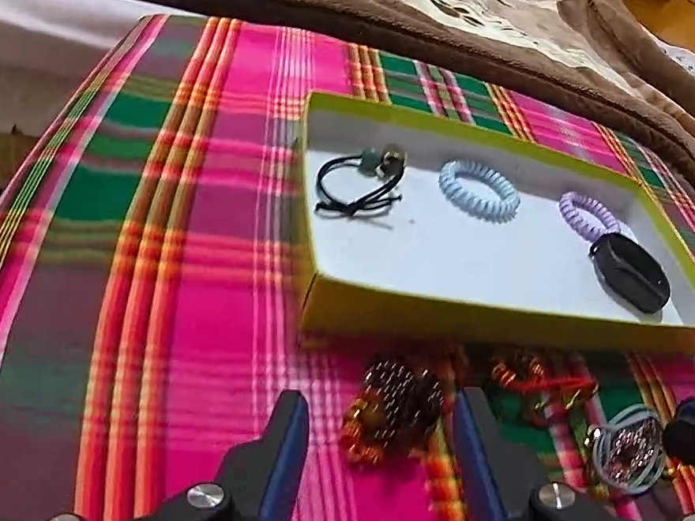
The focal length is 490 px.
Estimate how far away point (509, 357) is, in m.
0.221
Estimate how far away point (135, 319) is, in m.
0.173
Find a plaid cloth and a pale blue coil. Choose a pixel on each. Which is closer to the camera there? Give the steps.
Plaid cloth: at (115, 335), depth ~ 16.5 cm
Pale blue coil: at (497, 210), depth ~ 29.1 cm
Compare the depths: 16.5 < 29.1
Answer: plaid cloth
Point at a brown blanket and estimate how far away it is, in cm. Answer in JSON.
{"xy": [541, 28], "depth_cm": 112.7}
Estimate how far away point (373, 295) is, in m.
0.183
